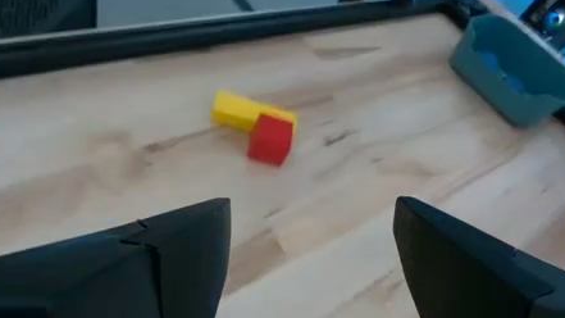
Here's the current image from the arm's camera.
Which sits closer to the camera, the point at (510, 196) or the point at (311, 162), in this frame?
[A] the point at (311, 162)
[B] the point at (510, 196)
A
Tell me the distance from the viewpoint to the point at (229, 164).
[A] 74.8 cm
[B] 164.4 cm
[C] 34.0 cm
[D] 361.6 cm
C
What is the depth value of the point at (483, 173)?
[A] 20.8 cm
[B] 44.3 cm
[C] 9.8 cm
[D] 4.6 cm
B
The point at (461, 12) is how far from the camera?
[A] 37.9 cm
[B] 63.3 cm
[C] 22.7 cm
B
